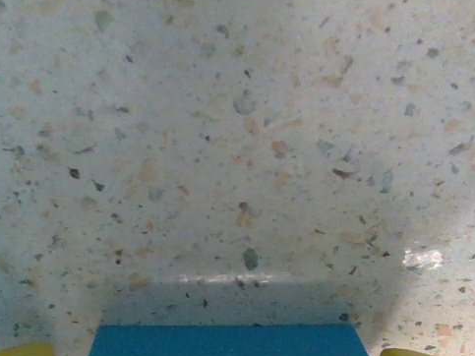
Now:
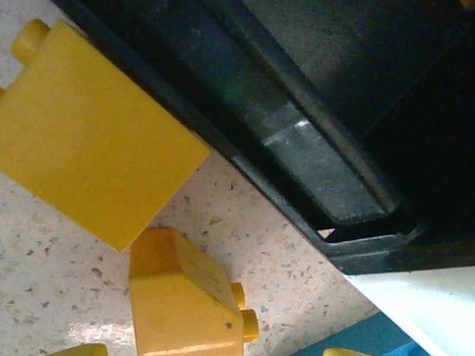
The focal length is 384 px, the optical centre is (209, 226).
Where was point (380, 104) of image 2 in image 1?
out of view
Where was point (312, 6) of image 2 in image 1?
out of view
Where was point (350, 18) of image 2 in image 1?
out of view
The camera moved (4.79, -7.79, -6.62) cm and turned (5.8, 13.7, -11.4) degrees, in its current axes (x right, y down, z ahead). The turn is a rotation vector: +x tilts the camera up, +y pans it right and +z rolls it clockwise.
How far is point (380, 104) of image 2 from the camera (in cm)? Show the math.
Same point in image 1: out of view, so can't triangulate
Depth by eye ≈ 11.5 cm
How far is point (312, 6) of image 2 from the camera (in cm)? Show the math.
Same point in image 1: out of view, so can't triangulate
Depth by eye ≈ 10.2 cm
